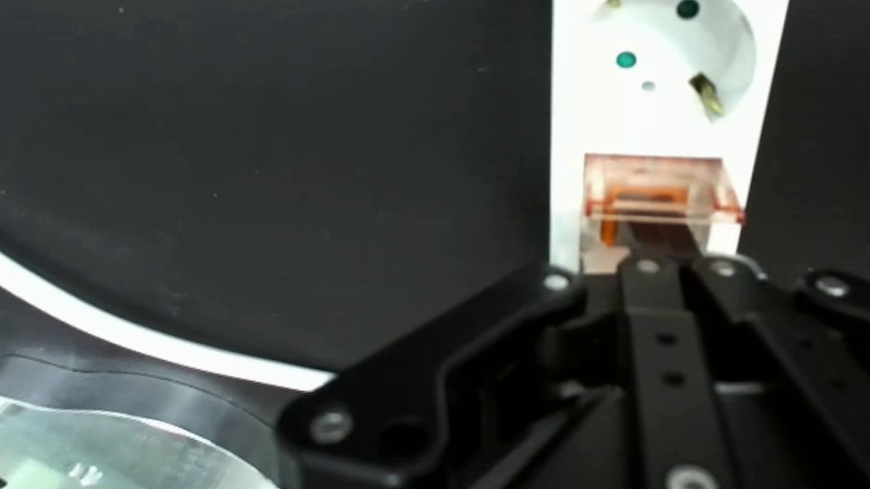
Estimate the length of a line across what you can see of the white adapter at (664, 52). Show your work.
Real size ≈ 4.9 cm
Opposite edges: (552, 51), (776, 54)
Apparent size = √((776 − 552)² + (54 − 51)²) = 224 px
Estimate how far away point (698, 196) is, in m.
0.16
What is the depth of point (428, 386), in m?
0.09
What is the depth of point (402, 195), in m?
0.22
